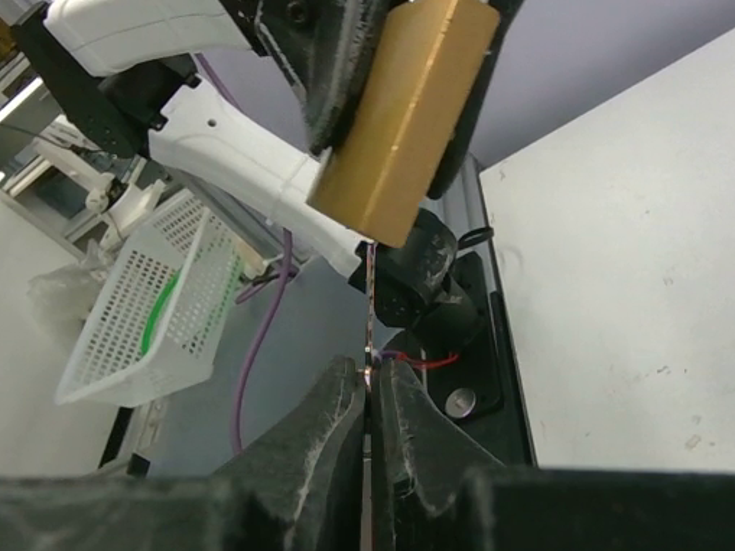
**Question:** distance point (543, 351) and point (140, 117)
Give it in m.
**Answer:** 0.375

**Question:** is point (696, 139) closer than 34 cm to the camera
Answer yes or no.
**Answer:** no

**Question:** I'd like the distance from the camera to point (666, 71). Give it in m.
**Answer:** 0.672

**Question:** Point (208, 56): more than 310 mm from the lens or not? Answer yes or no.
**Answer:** yes

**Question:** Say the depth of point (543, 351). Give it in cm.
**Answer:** 53.2

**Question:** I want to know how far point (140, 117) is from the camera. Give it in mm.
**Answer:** 479

